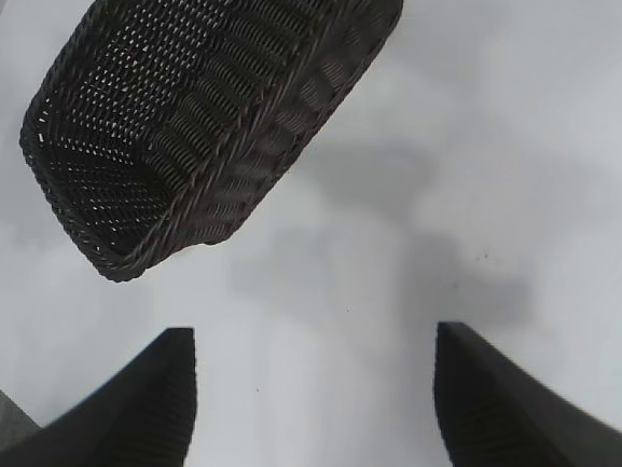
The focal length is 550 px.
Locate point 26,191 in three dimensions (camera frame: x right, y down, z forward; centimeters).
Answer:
(-27.0, -4.0, 51.1)

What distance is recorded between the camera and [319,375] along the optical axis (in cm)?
34.1

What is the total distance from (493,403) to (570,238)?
0.23 metres

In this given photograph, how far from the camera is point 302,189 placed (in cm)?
36.8

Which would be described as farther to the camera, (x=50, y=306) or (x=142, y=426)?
(x=50, y=306)

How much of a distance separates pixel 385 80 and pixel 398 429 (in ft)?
0.71

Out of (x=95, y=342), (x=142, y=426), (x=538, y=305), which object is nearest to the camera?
(x=142, y=426)

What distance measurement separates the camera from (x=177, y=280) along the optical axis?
1.342 ft

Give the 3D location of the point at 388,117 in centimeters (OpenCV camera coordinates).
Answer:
(5.0, -7.5, 34.5)

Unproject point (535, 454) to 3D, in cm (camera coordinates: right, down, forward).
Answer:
(3.0, 2.9, 7.3)

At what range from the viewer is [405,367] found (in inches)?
12.43

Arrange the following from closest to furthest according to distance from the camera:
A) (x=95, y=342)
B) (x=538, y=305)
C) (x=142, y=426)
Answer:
(x=142, y=426)
(x=538, y=305)
(x=95, y=342)

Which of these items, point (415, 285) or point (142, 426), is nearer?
point (142, 426)

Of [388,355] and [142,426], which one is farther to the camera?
[388,355]

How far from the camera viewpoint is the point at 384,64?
0.35m

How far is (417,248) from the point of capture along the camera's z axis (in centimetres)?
32.3

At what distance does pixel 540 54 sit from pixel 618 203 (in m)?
0.10

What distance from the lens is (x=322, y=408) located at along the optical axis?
1.105 ft

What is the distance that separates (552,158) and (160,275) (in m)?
0.29

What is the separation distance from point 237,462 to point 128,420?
1.033 ft

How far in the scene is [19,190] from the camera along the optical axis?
0.52 meters

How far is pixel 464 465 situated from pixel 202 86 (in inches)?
14.68

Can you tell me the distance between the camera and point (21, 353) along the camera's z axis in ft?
1.60
